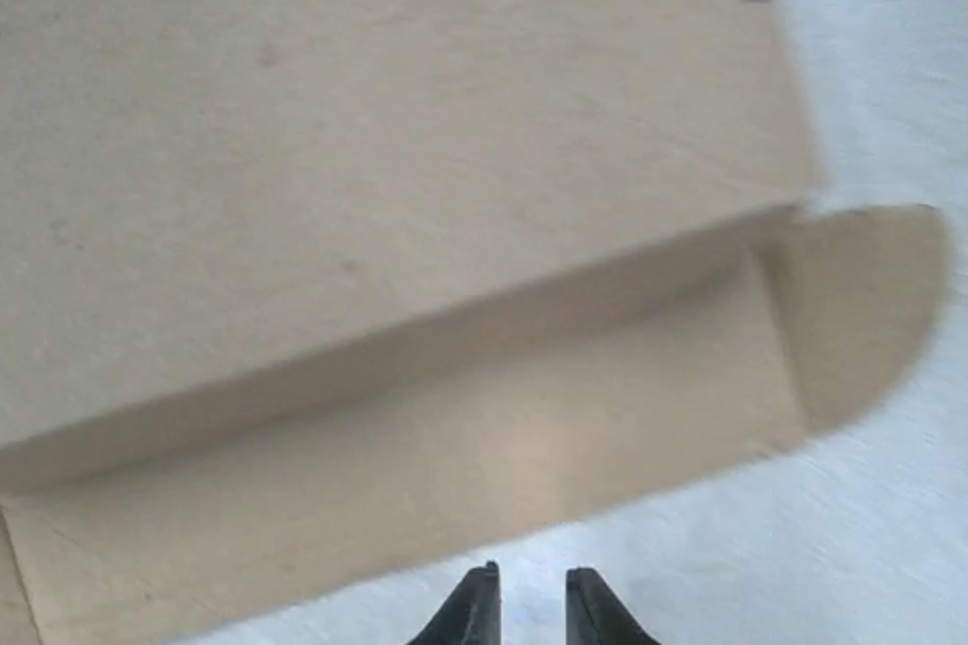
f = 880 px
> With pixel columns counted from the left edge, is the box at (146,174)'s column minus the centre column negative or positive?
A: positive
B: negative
B: negative
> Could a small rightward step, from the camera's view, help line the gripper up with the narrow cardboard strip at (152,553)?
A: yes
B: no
B: no
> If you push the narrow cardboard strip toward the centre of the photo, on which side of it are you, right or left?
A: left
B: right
A: left
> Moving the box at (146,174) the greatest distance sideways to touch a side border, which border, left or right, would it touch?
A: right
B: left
A: right
